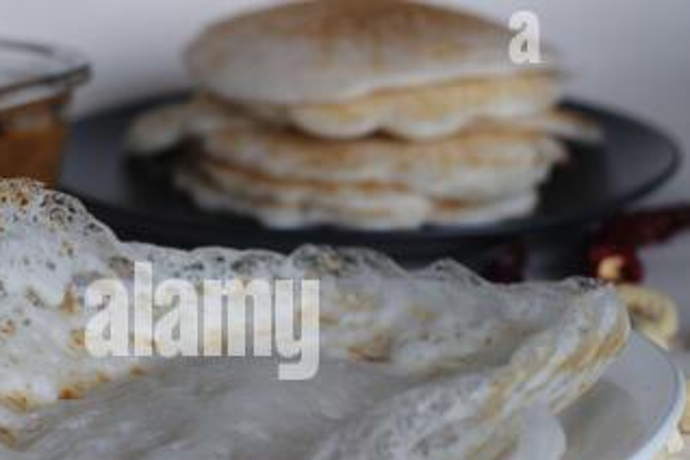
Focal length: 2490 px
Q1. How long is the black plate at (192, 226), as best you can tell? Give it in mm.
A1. 221mm

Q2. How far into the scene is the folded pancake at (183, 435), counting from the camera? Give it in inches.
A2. 23.3in

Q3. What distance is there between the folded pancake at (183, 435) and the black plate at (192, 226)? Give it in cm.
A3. 26.3cm

